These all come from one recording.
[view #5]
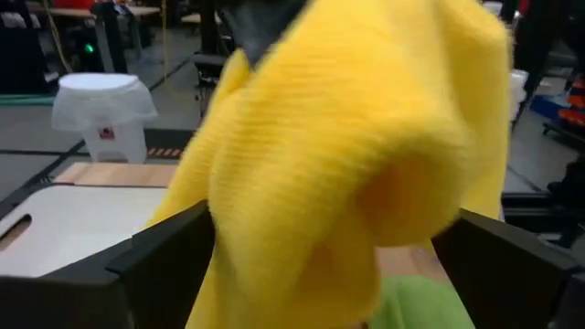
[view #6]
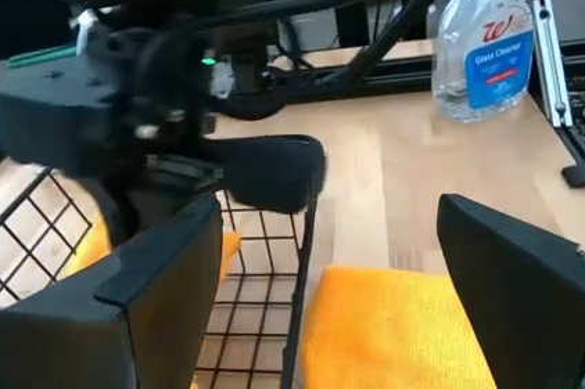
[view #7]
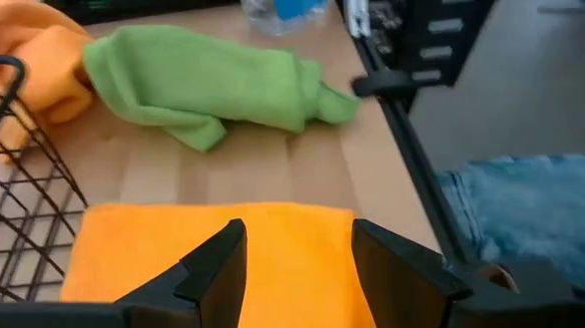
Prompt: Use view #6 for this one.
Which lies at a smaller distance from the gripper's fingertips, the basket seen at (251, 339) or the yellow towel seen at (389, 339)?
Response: The yellow towel

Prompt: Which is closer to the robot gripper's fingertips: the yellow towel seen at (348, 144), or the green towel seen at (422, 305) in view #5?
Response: The yellow towel

